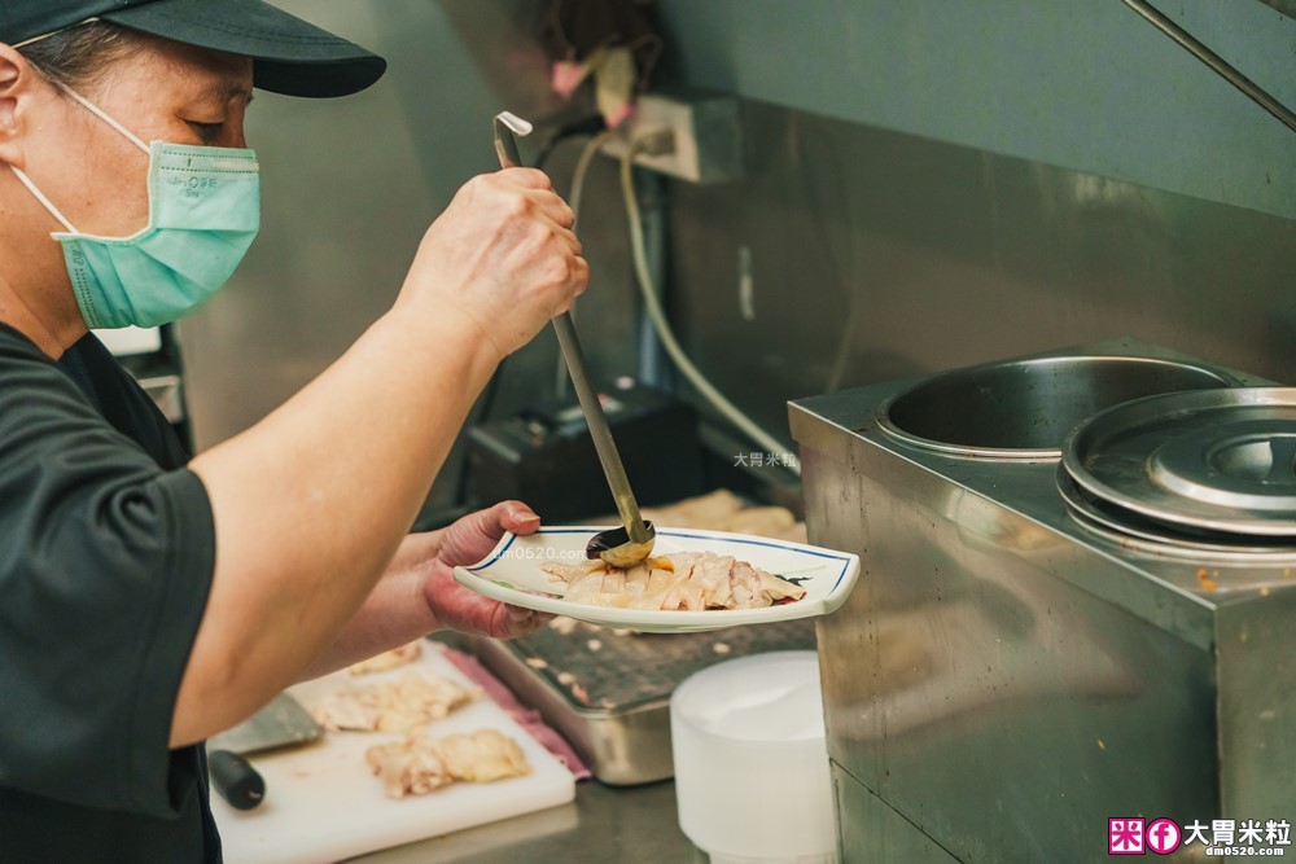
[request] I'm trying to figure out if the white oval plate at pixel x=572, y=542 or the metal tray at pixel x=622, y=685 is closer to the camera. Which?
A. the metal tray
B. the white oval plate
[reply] B.
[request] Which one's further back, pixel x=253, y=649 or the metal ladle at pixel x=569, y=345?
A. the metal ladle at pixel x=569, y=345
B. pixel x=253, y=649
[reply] A.
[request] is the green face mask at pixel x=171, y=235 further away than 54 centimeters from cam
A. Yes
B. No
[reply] A.
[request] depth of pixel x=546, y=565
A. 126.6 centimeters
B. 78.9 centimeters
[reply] A.
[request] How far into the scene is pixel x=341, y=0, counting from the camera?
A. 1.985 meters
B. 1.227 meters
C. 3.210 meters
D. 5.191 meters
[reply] A.
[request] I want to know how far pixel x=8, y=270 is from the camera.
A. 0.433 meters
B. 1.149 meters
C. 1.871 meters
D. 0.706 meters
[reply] B.
